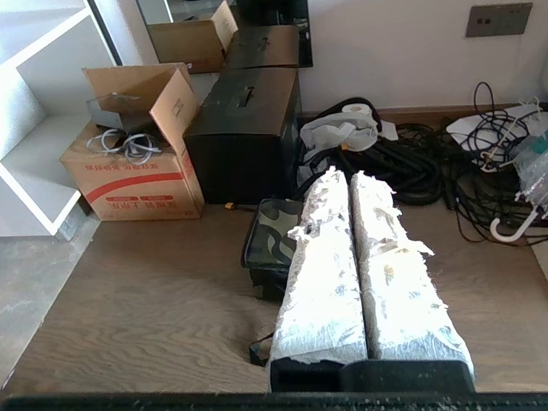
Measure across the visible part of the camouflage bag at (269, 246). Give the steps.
Actual size: about 24.2 cm
Edge pixels: (257, 297), (281, 200)
Size in the image = sqrt((281 - 257)^2 + (297 - 200)^2) = 100 px
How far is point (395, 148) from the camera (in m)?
1.167
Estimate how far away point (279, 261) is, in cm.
72.9
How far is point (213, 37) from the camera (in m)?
1.135
